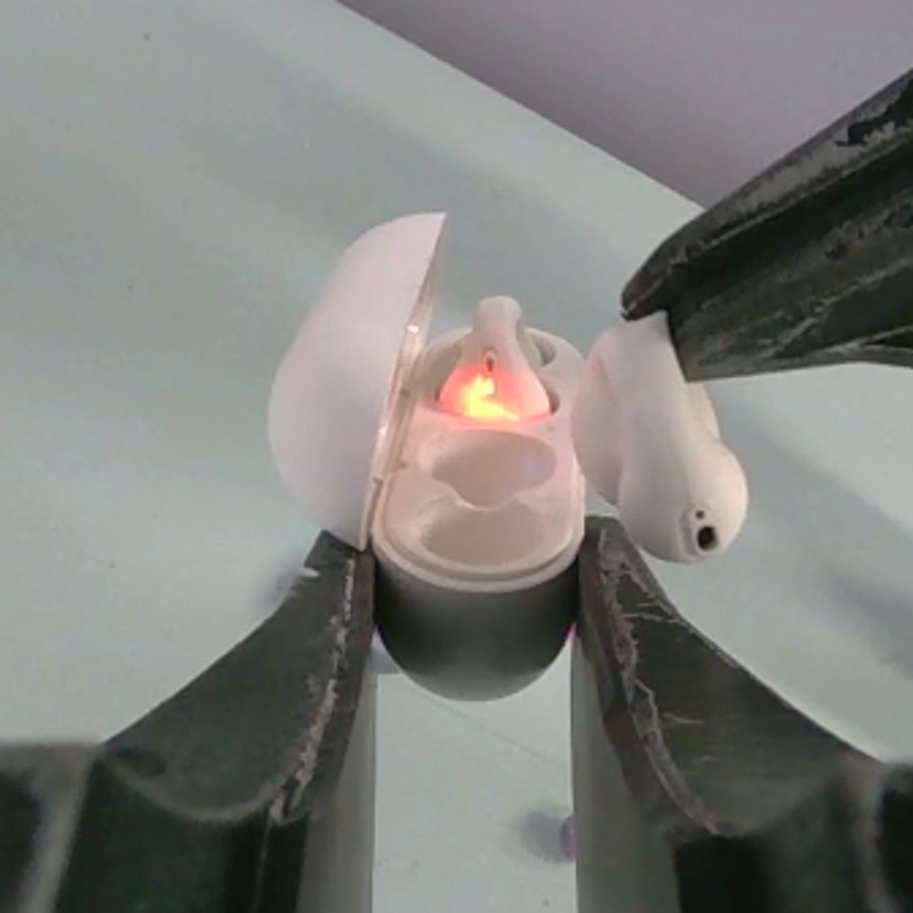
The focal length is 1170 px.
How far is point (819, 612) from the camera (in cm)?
57.6
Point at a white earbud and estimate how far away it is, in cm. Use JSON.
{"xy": [669, 466], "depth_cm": 11.4}
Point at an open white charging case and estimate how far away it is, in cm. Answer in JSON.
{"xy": [466, 517], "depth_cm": 12.7}
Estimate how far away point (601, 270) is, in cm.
69.8
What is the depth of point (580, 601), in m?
0.126
